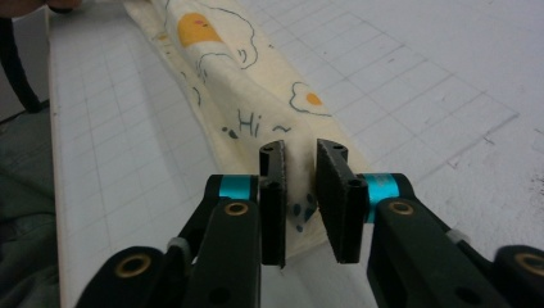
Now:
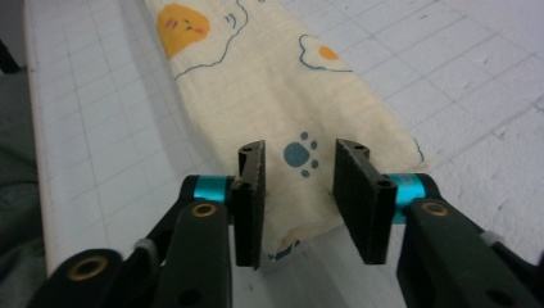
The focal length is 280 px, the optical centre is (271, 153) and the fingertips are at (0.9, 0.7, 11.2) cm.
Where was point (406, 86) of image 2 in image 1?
[374, 122]
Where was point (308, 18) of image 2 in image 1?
[292, 63]
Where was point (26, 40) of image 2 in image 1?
[50, 87]
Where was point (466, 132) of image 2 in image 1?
[425, 163]
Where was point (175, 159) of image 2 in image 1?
[176, 190]
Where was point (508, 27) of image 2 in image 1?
[463, 68]
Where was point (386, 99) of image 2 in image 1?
[357, 134]
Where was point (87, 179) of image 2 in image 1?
[98, 209]
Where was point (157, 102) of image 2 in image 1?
[161, 139]
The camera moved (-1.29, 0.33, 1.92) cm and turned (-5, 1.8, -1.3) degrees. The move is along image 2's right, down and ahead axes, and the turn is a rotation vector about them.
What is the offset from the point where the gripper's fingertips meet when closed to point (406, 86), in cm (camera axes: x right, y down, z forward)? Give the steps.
Same point in image 1: (374, 122)
Lens distortion: small
Without the rotation = (374, 122) rotated by (5, -1.8, 1.3) degrees = (366, 100)
Disparity in x = 366 - 406 = -40 px
Pixels from centre = 366 - 271 = 95 px
Depth = (focal length * move right - pixels from centre * move ahead) / disparity = (280 * (-1.29) - 95 * 1.92) / (-40) = (-361.2 - 182.4) / (-40) = -543.6 / (-40) = 13.6 cm
Right of the camera = (x - centre x) * depth / focal length = (406 - 271) * 13.6 / 280 = 6.6 cm
Down from the camera = (y - centre y) * depth / focal length = (86 - 153) * 13.6 / 280 = -3.3 cm
Offset = (right, down, depth) - fingertips = (6.6, -3.3, 13.6) - (0.9, 0.7, 11.2) = (5.7, -4.0, 2.4) cm
Is that point where the fingertips would close? no
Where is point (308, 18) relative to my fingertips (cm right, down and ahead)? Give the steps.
Same point in image 1: (292, 63)
Lens distortion: small
Without the rotation = (292, 63) rotated by (5, -1.8, 1.3) degrees = (286, 36)
Disparity in x = 286 - 308 = -22 px
Pixels from centre = 286 - 271 = 15 px
Depth = (focal length * move right - pixels from centre * move ahead) / disparity = (280 * (-1.29) - 15 * 1.92) / (-22) = (-361.2 - 28.8) / (-22) = -390 / (-22) = 17.7 cm
Right of the camera = (x - centre x) * depth / focal length = (308 - 271) * 17.7 / 280 = 2.3 cm
Down from the camera = (y - centre y) * depth / focal length = (18 - 153) * 17.7 / 280 = -8.5 cm
Offset = (right, down, depth) - fingertips = (2.3, -8.5, 17.7) - (0.9, 0.7, 11.2) = (1.4, -9.2, 6.5) cm
Is that point where the fingertips would close? no
